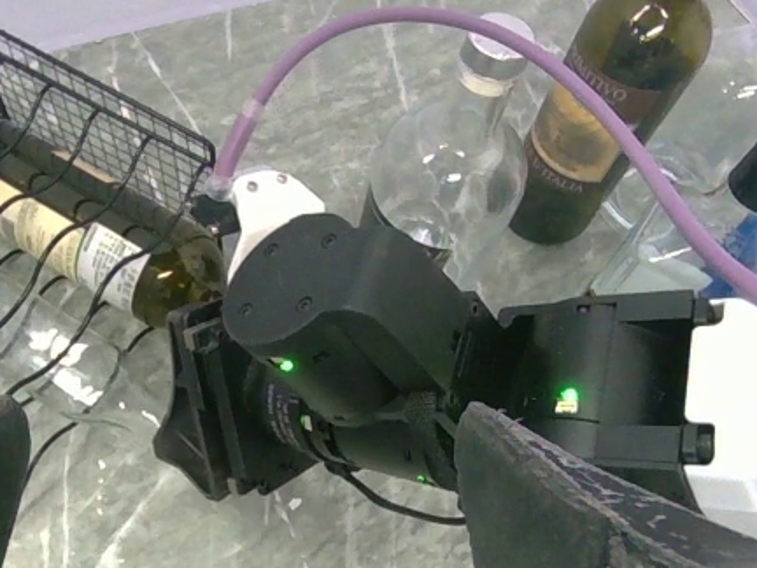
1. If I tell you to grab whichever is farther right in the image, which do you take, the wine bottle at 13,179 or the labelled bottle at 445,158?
The labelled bottle
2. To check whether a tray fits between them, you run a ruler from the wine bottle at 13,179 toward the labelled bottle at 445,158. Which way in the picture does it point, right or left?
Right
